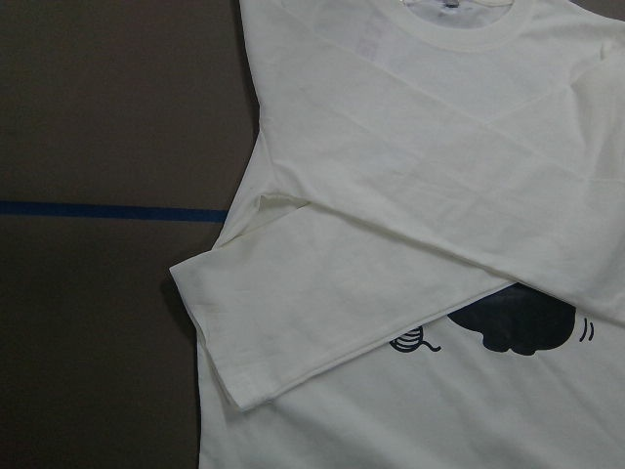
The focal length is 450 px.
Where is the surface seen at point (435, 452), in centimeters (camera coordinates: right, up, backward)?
(9.0, -15.9, -33.6)

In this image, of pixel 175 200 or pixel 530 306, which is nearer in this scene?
pixel 175 200

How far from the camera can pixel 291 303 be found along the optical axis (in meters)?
0.345

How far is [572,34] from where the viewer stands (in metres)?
0.492

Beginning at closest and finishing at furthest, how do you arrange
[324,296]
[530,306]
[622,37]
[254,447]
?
1. [254,447]
2. [324,296]
3. [530,306]
4. [622,37]

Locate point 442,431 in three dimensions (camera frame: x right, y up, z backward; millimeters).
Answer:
(98, -146, -342)

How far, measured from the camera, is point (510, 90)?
0.451 m

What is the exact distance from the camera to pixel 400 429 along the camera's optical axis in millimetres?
335

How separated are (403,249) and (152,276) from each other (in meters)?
0.198

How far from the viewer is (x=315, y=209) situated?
37.1 centimetres

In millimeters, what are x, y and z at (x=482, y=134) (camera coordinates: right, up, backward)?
(159, 96, -426)

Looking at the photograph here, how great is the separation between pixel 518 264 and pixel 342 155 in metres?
0.177

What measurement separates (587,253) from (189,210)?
345 millimetres

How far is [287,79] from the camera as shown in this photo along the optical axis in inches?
15.80

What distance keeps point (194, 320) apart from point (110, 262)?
0.075 meters

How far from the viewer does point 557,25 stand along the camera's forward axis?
490 millimetres

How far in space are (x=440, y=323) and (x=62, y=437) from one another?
28.2 cm

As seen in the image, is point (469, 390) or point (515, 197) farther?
point (515, 197)

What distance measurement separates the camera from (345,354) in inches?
13.42

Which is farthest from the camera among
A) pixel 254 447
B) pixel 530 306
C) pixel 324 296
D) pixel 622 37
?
pixel 622 37

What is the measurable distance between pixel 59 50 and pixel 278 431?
345 millimetres

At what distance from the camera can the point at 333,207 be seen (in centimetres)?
37.4

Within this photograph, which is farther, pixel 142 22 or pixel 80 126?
pixel 142 22
